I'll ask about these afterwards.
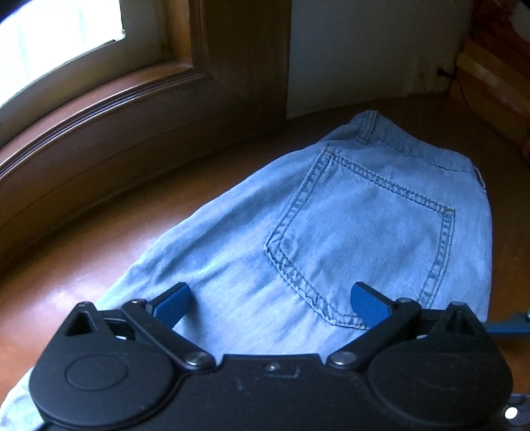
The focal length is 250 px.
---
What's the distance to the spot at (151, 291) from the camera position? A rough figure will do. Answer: About 15 cm.
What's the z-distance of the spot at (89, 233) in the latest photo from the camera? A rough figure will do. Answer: About 19 cm.
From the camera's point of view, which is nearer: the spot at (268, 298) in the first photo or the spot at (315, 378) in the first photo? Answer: The spot at (315, 378) in the first photo.
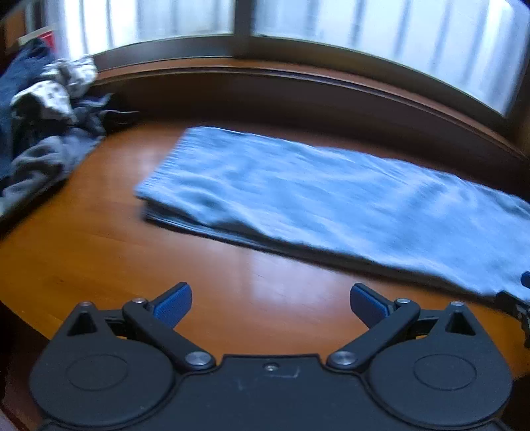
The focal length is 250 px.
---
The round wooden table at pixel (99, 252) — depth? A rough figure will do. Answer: About 22 cm.
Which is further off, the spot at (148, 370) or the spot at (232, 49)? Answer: The spot at (232, 49).
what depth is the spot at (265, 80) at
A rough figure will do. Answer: About 35 cm.
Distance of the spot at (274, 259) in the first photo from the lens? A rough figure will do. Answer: About 16 cm.
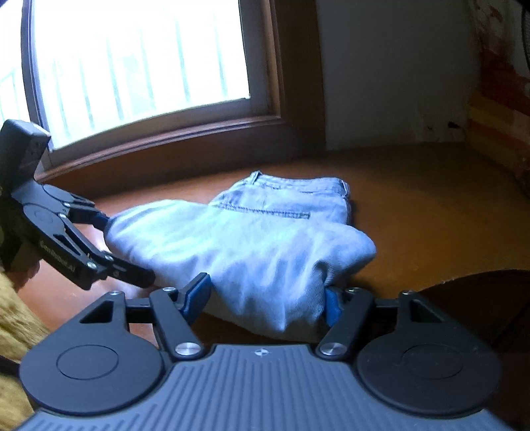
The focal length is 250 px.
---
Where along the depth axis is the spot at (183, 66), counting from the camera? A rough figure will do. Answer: About 45 cm.
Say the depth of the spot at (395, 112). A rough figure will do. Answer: About 52 cm.
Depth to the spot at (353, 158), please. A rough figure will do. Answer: About 51 cm.
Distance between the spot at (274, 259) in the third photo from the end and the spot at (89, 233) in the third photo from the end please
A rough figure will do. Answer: About 17 cm.
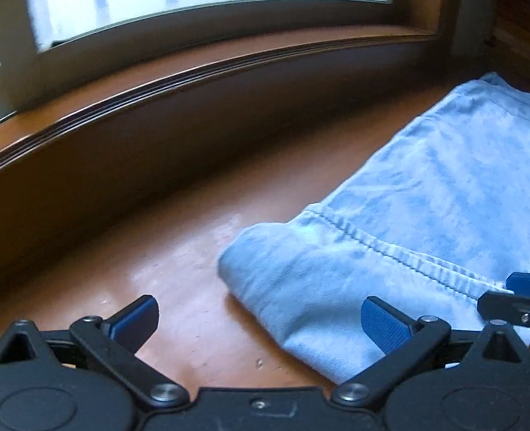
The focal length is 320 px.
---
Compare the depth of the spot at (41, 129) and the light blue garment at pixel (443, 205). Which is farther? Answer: The light blue garment at pixel (443, 205).
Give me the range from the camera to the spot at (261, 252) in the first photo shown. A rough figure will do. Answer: About 17 cm.
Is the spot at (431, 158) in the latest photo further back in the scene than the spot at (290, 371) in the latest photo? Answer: Yes.
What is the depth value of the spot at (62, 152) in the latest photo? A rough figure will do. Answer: About 19 cm.
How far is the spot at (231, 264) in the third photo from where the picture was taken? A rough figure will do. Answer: About 17 cm.
